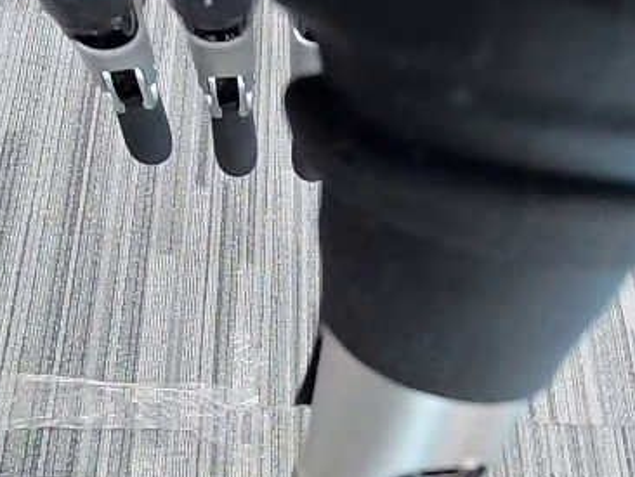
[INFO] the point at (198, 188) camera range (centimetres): 66.4
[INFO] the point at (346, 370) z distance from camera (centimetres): 7.2
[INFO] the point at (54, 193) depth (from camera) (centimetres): 59.8
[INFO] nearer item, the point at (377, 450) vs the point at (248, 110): point at (377, 450)
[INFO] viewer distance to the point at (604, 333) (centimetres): 86.2
